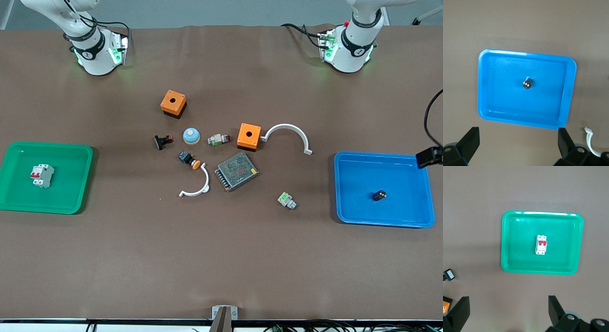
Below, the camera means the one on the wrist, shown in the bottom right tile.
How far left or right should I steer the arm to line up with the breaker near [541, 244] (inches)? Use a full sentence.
The lateral offset of the breaker near [541, 244] from the gripper fingertips is 4.2 in to the right.
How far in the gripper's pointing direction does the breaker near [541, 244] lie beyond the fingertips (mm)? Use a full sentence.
The gripper's remaining advance to be level with the breaker near [541, 244] is 366 mm.
